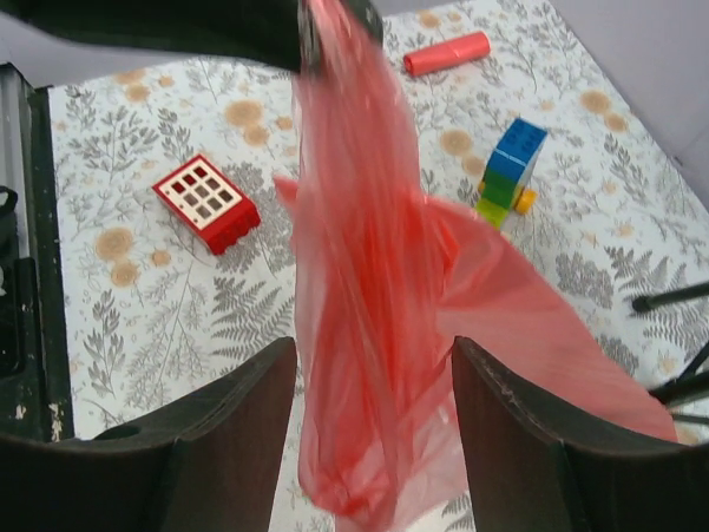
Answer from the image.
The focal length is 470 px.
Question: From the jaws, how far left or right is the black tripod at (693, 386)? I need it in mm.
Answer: That's 190 mm right.

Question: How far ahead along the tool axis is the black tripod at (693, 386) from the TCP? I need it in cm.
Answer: About 5.1 cm.

